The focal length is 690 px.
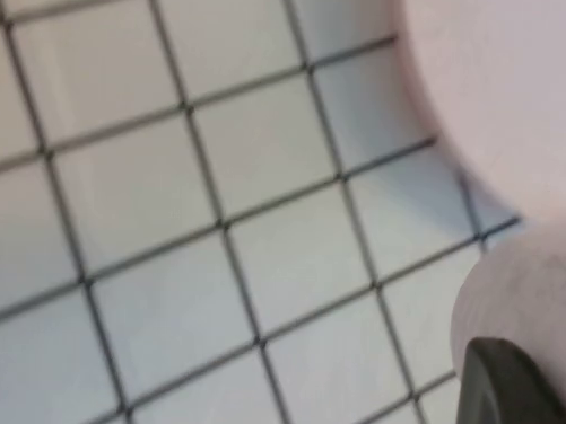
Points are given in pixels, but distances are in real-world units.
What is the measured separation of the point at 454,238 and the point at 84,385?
0.160m

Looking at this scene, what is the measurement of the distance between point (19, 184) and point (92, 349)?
6.2cm

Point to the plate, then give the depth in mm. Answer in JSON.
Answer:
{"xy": [521, 64], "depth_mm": 305}

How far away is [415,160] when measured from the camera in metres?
0.291

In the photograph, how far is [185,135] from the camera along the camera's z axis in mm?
259

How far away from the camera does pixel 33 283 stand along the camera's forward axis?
0.233 m

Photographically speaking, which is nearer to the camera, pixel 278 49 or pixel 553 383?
pixel 553 383

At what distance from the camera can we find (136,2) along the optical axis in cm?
25.9

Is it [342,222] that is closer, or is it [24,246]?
[24,246]

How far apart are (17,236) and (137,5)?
0.318 feet

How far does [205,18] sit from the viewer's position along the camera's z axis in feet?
0.880

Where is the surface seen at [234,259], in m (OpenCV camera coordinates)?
(-0.018, 0.018, 0.258)

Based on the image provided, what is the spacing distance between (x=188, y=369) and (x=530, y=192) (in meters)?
0.161

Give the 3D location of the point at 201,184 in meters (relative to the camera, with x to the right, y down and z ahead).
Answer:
(-0.031, -0.010, 0.259)

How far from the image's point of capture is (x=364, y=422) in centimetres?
26.6

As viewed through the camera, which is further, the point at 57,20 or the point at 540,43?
the point at 540,43

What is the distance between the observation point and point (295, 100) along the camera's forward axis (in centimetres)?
27.7

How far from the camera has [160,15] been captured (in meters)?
0.262
